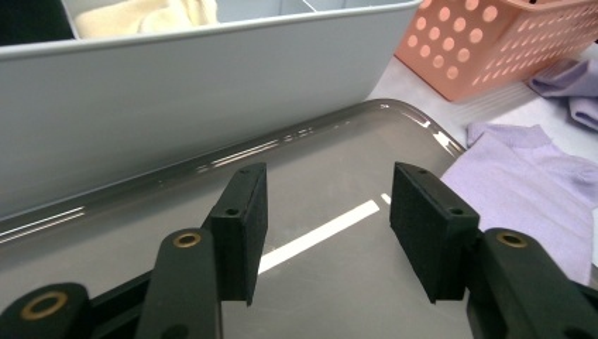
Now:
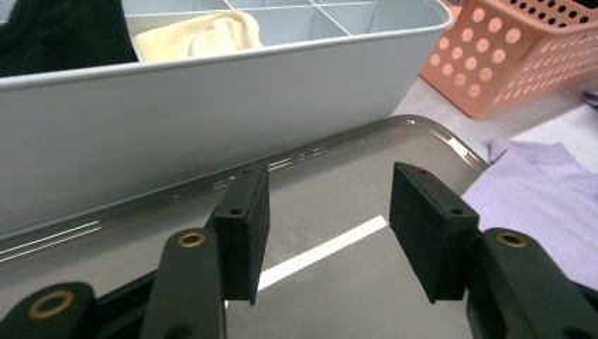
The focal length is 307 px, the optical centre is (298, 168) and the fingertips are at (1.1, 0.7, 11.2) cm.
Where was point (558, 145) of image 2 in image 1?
[536, 127]
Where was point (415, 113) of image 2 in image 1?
[393, 98]
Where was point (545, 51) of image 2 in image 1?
[522, 30]
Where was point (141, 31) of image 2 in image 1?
[85, 10]
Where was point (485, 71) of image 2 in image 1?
[463, 52]
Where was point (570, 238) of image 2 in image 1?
[544, 222]
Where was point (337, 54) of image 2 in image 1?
[309, 32]
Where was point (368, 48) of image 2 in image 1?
[342, 26]
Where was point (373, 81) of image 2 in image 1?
[344, 62]
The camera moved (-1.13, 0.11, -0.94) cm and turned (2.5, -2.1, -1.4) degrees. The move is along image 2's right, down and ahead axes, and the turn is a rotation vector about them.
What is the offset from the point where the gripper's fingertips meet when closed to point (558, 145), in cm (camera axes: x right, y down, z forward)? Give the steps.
In image 1: (536, 127)
Lens distortion: small
Corrected for the turn = (536, 127) rotated by (-2.5, 2.1, 1.4) degrees = (554, 146)
Shift in x = 554 − 558 = -4 px, too small to triangulate
Depth ≈ 23.5 cm
Right of the camera ≈ 20.2 cm
Down from the camera ≈ -1.8 cm
Offset = (right, down, depth) − fingertips = (20.2, -1.8, 23.5) − (1.1, 0.7, 11.2) = (19.1, -2.5, 12.3) cm
Would closing now pinch that exact spot? no
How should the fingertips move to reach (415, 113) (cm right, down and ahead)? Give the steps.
In image 1: (393, 98)
Lens distortion: small
Corrected for the turn = (393, 98) rotated by (-2.5, 2.1, 1.4) degrees = (406, 114)
Shift in x = 406 − 415 = -9 px, too small to triangulate
Depth ≈ 24.5 cm
Right of the camera = (x − centre x) × depth / focal length = (415 − 298) × 24.5 / 307 = 9.3 cm
Down from the camera = (y − centre y) × depth / focal length = (113 − 168) × 24.5 / 307 = -4.4 cm
Offset = (right, down, depth) − fingertips = (9.3, -4.4, 24.5) − (1.1, 0.7, 11.2) = (8.2, -5.1, 13.3) cm
Would closing now pinch that exact spot? no
